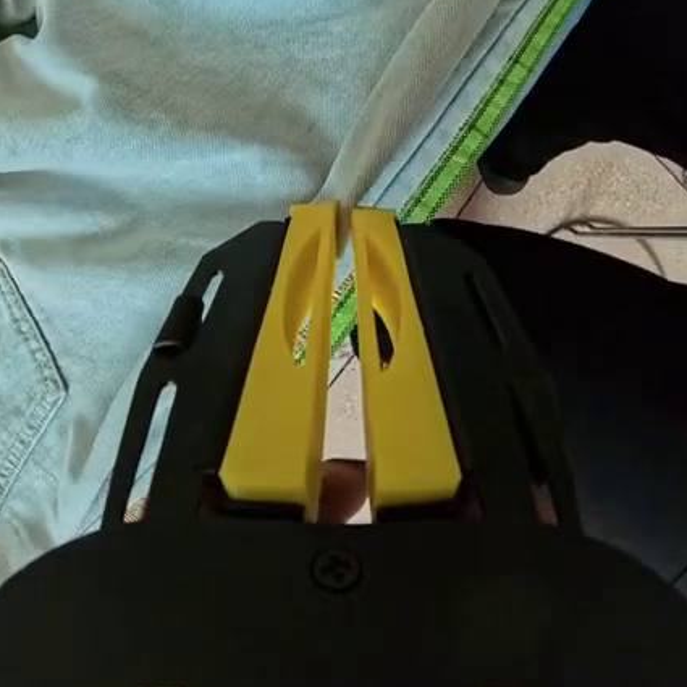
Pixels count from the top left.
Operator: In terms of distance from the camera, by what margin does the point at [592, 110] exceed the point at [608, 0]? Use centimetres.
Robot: 13.8 cm
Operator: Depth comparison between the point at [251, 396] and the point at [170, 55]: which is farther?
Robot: The point at [170, 55]
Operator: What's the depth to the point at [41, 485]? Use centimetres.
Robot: 30.8 cm
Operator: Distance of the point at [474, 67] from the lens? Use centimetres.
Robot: 26.1 cm
